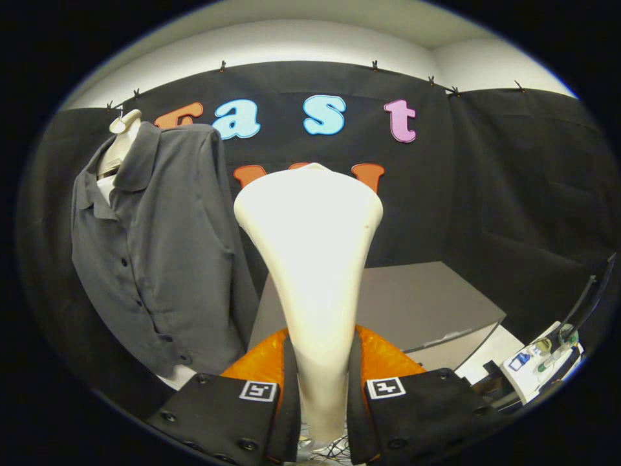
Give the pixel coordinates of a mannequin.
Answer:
(119, 145)

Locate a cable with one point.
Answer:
(326,446)

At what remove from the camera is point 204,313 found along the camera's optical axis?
32.0cm

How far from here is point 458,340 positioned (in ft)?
0.93

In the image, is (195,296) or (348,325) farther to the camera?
(195,296)

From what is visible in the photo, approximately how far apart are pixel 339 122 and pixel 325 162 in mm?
255

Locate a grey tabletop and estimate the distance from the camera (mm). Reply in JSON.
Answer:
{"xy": [420, 305], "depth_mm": 409}

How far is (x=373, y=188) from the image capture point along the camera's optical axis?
1.02 m

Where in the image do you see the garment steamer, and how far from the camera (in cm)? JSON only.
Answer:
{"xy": [310, 259], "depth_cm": 11.6}

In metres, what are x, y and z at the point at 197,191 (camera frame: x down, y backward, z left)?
(-0.075, -0.292, 0.177)

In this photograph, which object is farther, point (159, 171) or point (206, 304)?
point (206, 304)

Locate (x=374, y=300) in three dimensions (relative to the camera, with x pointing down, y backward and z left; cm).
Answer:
(17.6, -44.3, -14.4)

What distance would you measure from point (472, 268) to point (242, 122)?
151.8cm

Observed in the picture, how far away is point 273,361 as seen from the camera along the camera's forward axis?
88 mm

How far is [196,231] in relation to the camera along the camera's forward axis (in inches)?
11.83

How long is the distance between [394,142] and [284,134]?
0.56 metres

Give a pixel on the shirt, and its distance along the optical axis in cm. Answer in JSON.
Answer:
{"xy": [161, 259], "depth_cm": 29.6}

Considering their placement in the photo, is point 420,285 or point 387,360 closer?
point 387,360

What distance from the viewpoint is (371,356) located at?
89 mm

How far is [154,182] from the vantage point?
271 mm

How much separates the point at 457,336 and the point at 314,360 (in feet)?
1.23

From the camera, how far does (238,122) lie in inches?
32.27
